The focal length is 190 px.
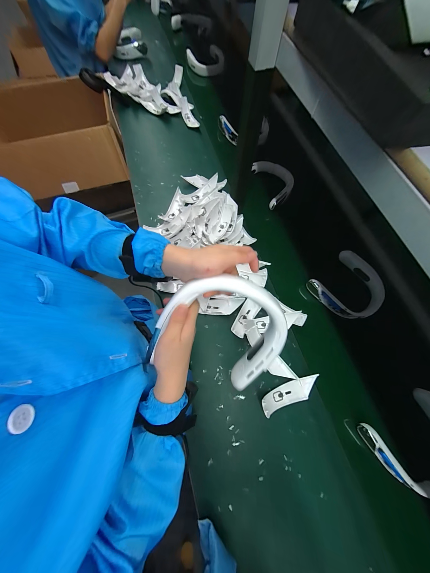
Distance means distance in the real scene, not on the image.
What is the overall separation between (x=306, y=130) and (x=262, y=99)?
351 millimetres

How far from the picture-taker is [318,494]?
0.45 m

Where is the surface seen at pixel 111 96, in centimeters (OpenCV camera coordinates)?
(-48.9, -89.9, 88.4)

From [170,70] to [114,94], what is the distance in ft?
1.66

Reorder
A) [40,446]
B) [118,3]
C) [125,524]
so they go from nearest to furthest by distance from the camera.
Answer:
[40,446], [125,524], [118,3]

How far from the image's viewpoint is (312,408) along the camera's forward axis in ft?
1.70

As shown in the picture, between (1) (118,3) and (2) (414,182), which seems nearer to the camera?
(2) (414,182)

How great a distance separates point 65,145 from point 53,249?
0.83 m

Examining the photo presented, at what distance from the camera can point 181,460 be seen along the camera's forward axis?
0.804 ft

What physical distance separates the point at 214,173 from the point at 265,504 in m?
1.03

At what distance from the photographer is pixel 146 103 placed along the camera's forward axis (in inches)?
36.40

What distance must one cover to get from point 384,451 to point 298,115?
58.36 inches

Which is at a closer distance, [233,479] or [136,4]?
[233,479]

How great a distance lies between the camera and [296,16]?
29.4 centimetres

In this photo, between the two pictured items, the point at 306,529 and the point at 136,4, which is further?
the point at 136,4

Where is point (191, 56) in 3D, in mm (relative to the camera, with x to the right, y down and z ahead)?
(-136, -1307, 1062)

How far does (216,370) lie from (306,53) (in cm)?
68.2

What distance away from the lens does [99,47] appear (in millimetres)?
1076

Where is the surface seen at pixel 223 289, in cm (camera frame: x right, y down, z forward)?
(1.2, 0.4, 26.5)

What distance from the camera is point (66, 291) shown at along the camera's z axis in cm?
24.7

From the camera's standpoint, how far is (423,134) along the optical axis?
192 millimetres

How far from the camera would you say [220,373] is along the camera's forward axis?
21.34 inches

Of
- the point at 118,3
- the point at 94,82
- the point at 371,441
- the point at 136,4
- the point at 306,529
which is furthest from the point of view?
the point at 136,4
